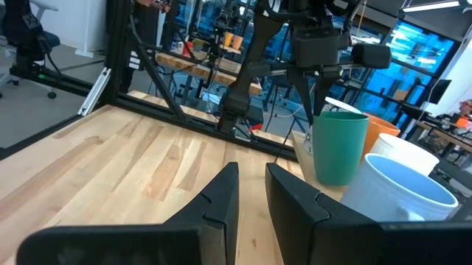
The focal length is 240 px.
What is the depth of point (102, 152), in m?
0.498
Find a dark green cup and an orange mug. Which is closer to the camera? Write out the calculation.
Dark green cup: at (340, 127), depth ~ 32.1 cm
Orange mug: at (380, 126), depth ~ 44.4 cm
Comparison: 32.1 < 44.4
Answer: dark green cup
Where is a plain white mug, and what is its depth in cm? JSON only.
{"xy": [391, 146], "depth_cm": 35.6}
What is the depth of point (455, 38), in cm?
437.1
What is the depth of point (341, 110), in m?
0.411
